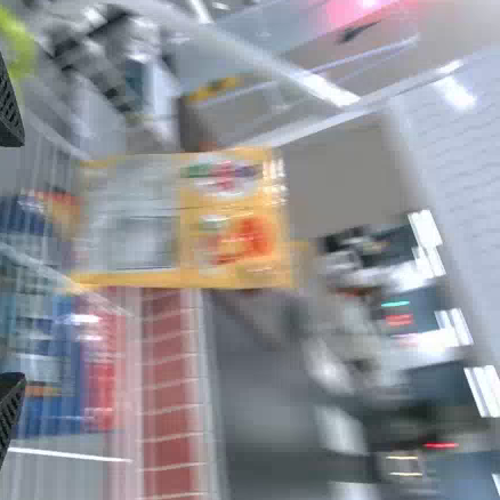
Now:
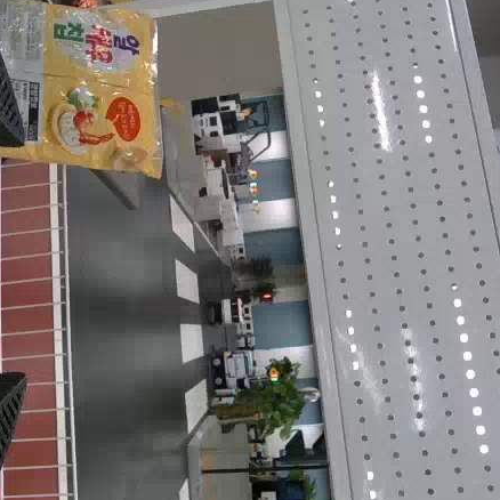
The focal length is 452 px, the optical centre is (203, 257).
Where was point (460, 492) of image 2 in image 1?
out of view
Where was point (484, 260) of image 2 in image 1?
out of view
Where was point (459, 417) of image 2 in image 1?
out of view
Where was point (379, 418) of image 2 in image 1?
out of view
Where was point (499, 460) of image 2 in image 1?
out of view
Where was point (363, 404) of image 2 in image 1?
out of view
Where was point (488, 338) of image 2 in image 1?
out of view
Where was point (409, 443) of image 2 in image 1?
out of view
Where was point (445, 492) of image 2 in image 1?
out of view
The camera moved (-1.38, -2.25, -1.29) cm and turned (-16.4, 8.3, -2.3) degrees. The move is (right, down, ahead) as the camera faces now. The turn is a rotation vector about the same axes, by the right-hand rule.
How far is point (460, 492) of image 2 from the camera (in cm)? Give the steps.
In image 1: out of view, so can't triangulate
Depth by eye ≈ 38.8 cm
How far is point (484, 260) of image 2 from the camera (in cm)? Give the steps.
In image 1: out of view, so can't triangulate
Depth by eye ≈ 41.6 cm
